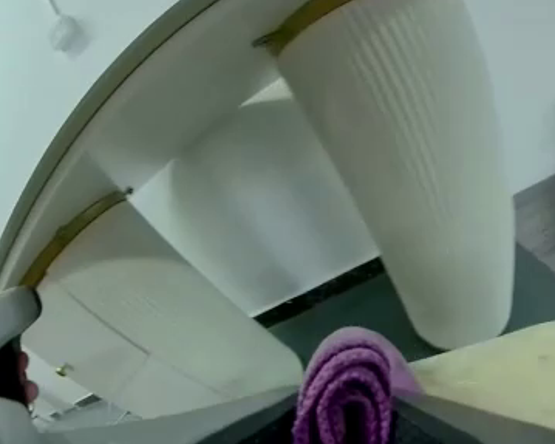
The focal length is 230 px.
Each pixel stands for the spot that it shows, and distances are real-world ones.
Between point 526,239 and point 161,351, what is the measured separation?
1294mm

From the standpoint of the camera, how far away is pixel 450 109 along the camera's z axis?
19.9cm

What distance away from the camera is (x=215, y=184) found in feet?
2.424

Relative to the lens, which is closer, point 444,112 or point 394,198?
point 444,112

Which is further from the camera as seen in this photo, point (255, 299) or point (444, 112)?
point (255, 299)

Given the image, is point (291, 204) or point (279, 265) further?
point (279, 265)

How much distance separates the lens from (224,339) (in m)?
0.495

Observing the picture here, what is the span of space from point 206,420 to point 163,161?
707 mm

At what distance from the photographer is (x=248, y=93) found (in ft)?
1.841

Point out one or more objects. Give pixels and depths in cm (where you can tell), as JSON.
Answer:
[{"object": "cloth", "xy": [345, 409]}, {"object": "seat", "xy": [549, 373]}, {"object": "white ribbed pedestal", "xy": [418, 138], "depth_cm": 22.5}]

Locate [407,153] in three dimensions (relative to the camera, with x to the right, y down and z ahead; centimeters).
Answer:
(14.3, -8.4, 23.9)

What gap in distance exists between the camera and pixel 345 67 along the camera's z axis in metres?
0.221

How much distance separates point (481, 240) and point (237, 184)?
25.41 inches

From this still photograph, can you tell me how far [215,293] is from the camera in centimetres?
58.0

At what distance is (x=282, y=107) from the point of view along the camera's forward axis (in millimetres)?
632

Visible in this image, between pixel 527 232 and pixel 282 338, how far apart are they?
1.152 metres

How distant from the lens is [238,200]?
0.752 metres

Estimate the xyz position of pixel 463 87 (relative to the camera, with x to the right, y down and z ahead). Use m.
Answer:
(0.183, -0.156, 0.187)
